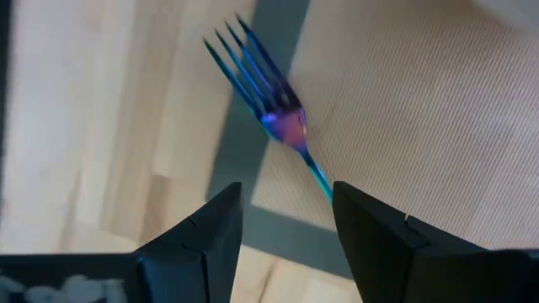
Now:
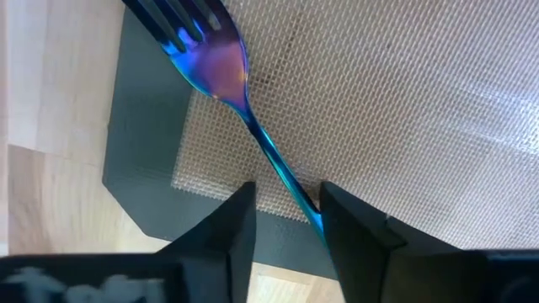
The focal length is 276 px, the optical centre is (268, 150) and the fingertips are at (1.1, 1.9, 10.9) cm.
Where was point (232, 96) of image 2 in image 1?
[295, 141]
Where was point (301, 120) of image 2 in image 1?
[341, 159]
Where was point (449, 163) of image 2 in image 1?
[454, 195]
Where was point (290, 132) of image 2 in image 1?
[335, 166]
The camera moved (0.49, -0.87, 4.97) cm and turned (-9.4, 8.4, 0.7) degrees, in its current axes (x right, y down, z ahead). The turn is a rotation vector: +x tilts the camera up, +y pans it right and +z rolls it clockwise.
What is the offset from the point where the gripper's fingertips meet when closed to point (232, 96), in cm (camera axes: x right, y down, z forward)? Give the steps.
In image 1: (295, 141)
Lens distortion: small
Without the rotation = (295, 141) rotated by (9.4, -8.4, -0.7) degrees = (254, 95)
Shift in x = 254 - 232 = 22 px
Pixels from centre = 254 - 268 = -14 px
Depth = (focal length · move right - pixels from centre · move ahead) / shift = (276 · 0.49 - (-14) · 4.97) / 22 = (135.24 - (-69.58)) / 22 = 204.82 / 22 = 9.3 cm
Right of the camera = (x - centre x) · depth / focal length = (232 - 268) · 9.3 / 276 = -1.2 cm
Down from the camera = (y - centre y) · depth / focal length = (96 - 150) · 9.3 / 276 = -1.8 cm
From the fingertips = (right, down, depth) - fingertips = (-1.2, -1.8, 9.3) - (1.1, 1.9, 10.9) = (-2.3, -3.7, -1.6) cm
Would closing now pinch that exact spot? no
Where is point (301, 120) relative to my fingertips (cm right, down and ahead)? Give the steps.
In image 1: (341, 159)
Lens distortion: small
Without the rotation = (341, 159) rotated by (9.4, -8.4, -0.7) degrees = (299, 113)
Shift in y = 113 - 120 = -7 px, too small to triangulate
Depth ≈ 9.8 cm
Right of the camera = (x - centre x) · depth / focal length = (301 - 268) · 9.8 / 276 = 1.2 cm
Down from the camera = (y - centre y) · depth / focal length = (120 - 150) · 9.8 / 276 = -1.1 cm
From the fingertips = (right, down, depth) - fingertips = (1.2, -1.1, 9.8) - (1.1, 1.9, 10.9) = (0.1, -3.0, -1.1) cm
Would closing now pinch that exact spot? no
